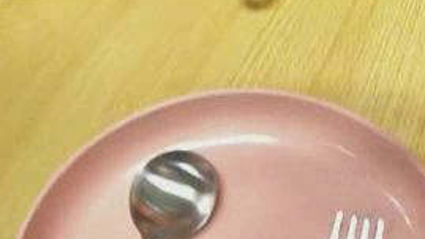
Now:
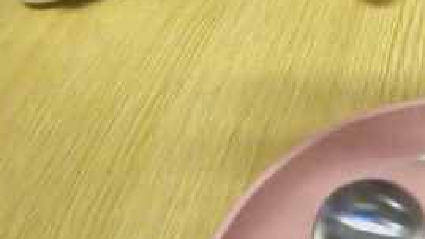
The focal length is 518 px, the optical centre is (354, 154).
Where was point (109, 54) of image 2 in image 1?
[35, 37]
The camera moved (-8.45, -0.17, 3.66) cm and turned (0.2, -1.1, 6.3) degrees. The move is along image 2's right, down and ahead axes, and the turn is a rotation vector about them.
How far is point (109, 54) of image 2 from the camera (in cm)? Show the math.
Match in image 1: (35, 37)
Lens distortion: too large to triangulate
Estimated depth ≈ 27.5 cm
